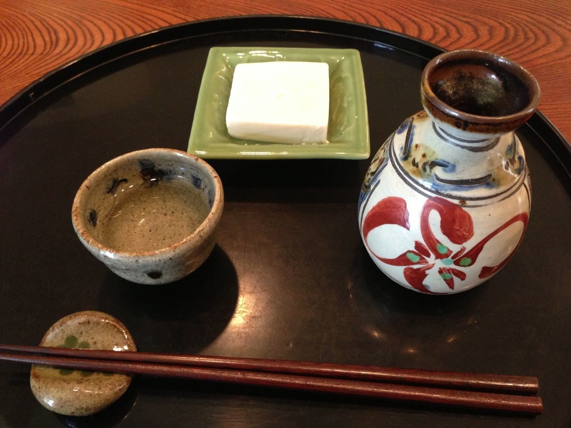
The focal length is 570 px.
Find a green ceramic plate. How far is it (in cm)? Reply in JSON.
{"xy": [339, 118], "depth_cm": 31.4}
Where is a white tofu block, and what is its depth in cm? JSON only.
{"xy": [279, 102], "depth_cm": 30.6}
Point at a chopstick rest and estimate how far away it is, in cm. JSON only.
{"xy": [80, 379], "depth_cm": 22.1}
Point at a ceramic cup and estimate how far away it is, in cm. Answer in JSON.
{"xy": [150, 214], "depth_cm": 27.2}
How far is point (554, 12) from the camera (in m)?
0.434
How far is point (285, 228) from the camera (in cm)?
28.0
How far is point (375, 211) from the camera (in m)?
0.228
